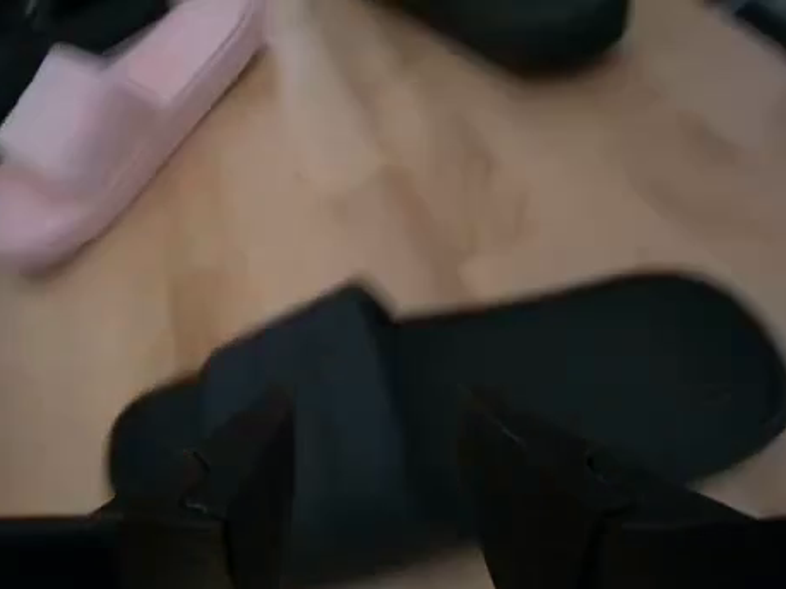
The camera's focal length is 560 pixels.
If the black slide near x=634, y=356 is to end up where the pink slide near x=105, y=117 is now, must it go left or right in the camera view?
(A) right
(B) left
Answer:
B
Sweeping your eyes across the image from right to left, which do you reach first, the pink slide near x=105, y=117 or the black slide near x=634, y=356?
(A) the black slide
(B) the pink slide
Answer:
A
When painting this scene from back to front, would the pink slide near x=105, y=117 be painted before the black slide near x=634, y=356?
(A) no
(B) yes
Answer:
B
